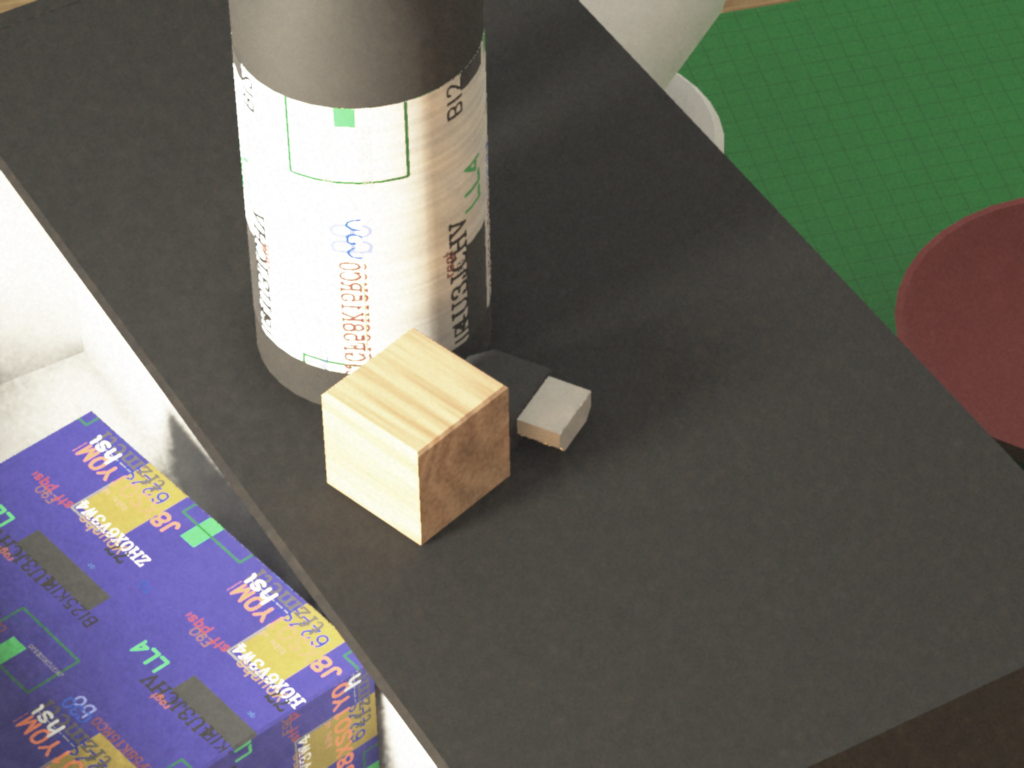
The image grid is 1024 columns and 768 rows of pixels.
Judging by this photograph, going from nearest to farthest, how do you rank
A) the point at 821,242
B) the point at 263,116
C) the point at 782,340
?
the point at 263,116 < the point at 782,340 < the point at 821,242

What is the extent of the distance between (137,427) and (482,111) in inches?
10.68

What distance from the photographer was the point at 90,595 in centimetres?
113.1

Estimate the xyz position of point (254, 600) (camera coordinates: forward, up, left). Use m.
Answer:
(1.129, -0.064, 0.076)

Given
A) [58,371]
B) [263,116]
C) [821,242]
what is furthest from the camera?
[821,242]

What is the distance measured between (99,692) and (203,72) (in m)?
0.202

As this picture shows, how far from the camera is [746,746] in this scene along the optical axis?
98.1 centimetres

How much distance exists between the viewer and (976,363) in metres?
1.475

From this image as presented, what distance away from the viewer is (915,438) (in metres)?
1.060

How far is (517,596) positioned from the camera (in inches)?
40.15

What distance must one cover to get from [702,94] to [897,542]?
21.46 inches

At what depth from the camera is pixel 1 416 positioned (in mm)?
1261

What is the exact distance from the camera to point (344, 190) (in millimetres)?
1013

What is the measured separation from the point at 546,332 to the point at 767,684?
0.479 ft

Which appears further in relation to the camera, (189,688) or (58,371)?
(58,371)

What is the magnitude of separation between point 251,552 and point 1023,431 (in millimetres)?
380

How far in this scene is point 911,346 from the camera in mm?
1442

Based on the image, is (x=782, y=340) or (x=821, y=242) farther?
(x=821, y=242)

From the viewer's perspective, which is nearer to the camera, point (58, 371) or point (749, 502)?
point (749, 502)

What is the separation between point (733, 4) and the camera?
10.084 feet

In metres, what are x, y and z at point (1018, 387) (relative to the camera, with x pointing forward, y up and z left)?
(1.467, -0.001, -0.195)

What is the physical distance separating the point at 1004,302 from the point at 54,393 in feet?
1.352

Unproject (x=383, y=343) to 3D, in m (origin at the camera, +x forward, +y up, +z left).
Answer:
(1.052, 0.011, 0.036)
